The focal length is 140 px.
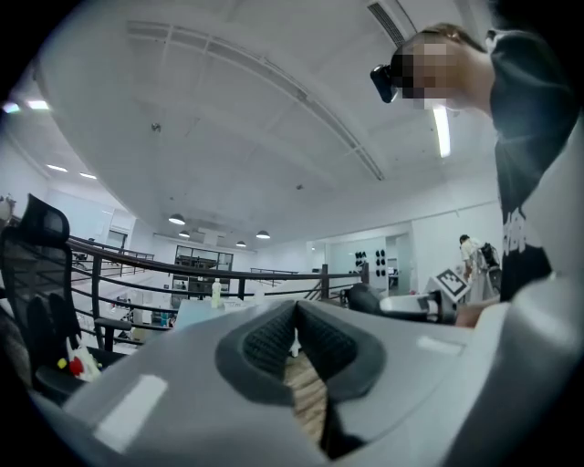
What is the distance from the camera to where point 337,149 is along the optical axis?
2.84 meters

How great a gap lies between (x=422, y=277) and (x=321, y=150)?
3748 millimetres

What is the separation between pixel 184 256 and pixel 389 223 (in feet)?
28.65

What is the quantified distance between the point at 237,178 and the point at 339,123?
322.7 cm

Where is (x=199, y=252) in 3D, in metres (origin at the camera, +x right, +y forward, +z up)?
(-5.087, 6.370, -1.005)

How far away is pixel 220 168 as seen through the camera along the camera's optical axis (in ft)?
11.32

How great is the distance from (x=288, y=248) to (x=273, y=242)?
1.05 meters

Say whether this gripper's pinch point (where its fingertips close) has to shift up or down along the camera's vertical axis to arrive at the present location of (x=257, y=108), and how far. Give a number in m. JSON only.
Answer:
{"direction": "up", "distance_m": 2.312}

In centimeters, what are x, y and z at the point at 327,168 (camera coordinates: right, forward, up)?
(85.0, 352.7, 178.2)

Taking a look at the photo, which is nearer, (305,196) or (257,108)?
(257,108)

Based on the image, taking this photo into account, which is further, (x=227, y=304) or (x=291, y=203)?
(x=291, y=203)

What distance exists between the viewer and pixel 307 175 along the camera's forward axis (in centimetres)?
377.3

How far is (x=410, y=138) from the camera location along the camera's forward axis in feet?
6.64

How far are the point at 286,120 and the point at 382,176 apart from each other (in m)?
2.80

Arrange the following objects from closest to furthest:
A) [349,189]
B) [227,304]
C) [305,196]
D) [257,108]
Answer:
[227,304], [257,108], [349,189], [305,196]

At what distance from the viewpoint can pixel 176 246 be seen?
19.185 ft

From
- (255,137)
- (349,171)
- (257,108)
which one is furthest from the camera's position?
(349,171)

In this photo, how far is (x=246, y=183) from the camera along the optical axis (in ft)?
13.78

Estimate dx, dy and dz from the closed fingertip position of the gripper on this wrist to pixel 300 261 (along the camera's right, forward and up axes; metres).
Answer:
(0.181, 5.450, -1.101)

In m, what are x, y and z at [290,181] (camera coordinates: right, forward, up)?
(-0.168, 4.122, 1.591)

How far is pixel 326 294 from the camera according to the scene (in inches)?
87.08

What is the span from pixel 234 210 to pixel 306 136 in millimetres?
4408

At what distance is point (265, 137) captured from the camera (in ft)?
8.44

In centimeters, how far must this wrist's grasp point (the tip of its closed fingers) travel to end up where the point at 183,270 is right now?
138.5

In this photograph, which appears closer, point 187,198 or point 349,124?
point 349,124

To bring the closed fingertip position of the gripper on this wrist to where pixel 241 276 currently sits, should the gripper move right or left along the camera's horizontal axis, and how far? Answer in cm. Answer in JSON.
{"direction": "left", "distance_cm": 57.5}

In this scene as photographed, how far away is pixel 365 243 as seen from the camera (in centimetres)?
555.9
